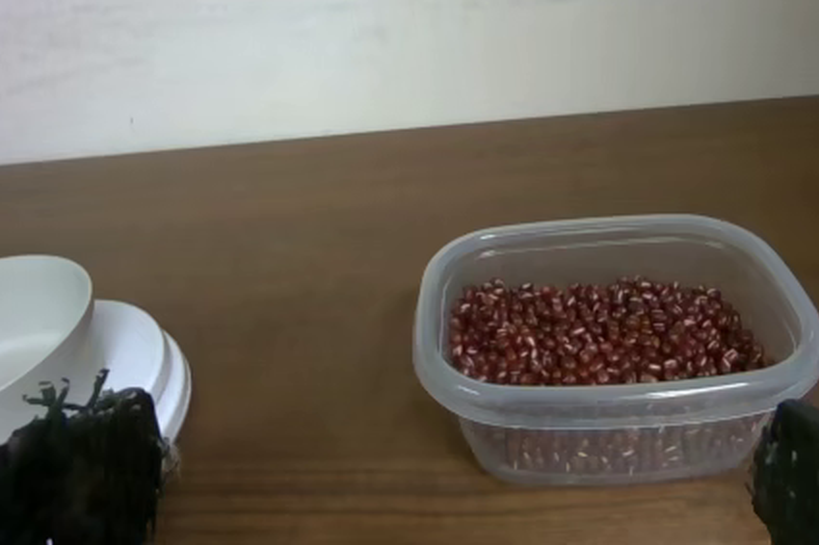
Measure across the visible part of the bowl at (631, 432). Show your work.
True size ≈ 12.0 cm
Opposite edges: (612, 219), (626, 482)
Size in pixels = √((626 - 612)² + (482 - 219)²) = 263 px
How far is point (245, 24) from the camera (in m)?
0.578
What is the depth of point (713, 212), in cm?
44.8
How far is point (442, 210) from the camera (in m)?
0.486
